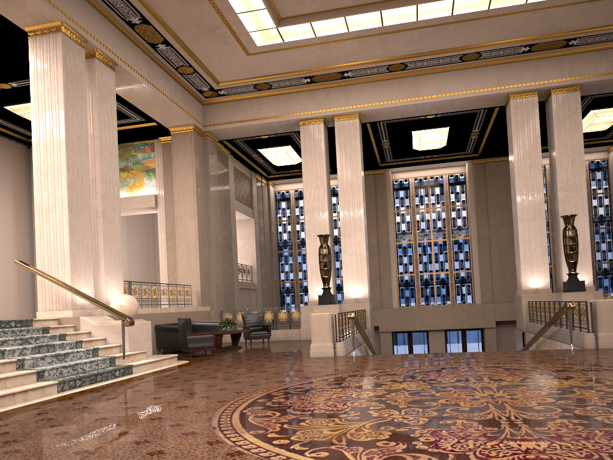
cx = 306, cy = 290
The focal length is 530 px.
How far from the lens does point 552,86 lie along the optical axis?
13780mm

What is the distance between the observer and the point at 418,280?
71.3 feet

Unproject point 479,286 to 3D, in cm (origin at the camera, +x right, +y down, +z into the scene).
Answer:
(677, -18, 2067)

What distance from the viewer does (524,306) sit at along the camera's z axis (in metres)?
13.7

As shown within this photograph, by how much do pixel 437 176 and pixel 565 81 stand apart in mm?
8111

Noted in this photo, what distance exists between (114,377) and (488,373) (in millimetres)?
5361

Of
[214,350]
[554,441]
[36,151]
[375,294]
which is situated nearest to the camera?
[554,441]

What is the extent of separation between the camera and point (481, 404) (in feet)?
15.4

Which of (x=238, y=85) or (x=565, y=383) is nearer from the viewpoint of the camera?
(x=565, y=383)

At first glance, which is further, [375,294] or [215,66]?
[375,294]

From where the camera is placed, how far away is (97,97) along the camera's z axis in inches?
420

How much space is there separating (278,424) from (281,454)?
0.90m

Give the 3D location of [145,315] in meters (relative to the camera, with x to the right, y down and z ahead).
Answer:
(-3.63, 0.56, 11.92)

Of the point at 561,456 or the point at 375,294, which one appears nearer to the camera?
the point at 561,456

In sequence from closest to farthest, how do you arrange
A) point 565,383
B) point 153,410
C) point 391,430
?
1. point 391,430
2. point 153,410
3. point 565,383

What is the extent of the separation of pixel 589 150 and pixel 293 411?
19973 mm

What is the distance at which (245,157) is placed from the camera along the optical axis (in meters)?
19.3

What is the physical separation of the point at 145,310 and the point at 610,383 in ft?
31.0

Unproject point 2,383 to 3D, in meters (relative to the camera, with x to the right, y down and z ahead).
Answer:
(-3.59, 1.09, 6.23)

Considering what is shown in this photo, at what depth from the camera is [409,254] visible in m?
21.8

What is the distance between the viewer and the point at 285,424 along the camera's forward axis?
429cm

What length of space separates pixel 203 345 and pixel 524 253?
8.74 m

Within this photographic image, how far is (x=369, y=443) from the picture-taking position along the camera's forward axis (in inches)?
141
